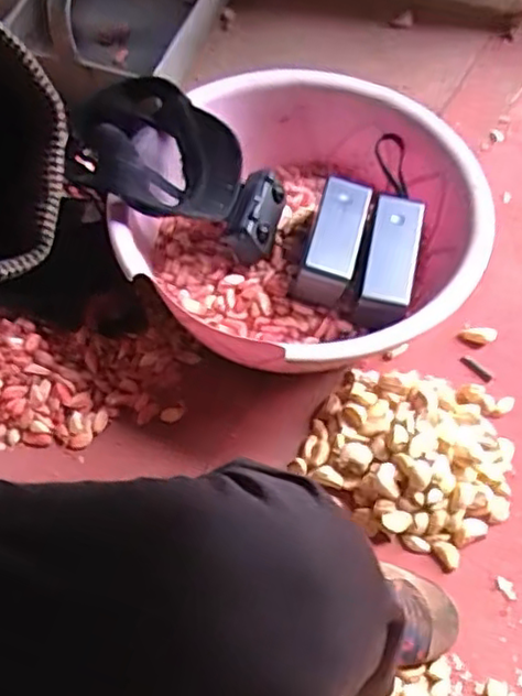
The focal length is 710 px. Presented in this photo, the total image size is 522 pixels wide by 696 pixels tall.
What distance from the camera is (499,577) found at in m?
0.672

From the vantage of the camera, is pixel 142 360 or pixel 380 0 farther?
pixel 380 0

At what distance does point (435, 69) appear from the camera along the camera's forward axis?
1074 mm

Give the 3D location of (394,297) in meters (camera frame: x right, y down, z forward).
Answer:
(0.130, -0.046, 0.730)

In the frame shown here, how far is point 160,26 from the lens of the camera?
1.062 metres

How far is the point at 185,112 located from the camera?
0.767 m

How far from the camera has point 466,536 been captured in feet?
2.247

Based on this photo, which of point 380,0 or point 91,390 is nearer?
point 91,390

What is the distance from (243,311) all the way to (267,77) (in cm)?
29.1

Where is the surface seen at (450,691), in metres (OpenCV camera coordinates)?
(0.166, 0.301, 0.608)

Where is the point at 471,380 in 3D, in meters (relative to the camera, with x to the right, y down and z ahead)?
(0.223, 0.039, 0.785)

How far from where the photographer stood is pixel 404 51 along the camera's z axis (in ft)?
3.559

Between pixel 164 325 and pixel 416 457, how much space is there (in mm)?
307

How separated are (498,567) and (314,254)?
34.8 centimetres

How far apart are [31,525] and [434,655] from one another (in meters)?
0.481

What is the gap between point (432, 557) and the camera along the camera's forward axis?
2.226 ft

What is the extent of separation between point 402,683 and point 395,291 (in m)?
0.370

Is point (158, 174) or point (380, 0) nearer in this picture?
point (158, 174)

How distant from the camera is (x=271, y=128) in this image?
34.60 inches

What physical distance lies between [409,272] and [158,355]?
276 millimetres

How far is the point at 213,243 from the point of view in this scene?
793 mm
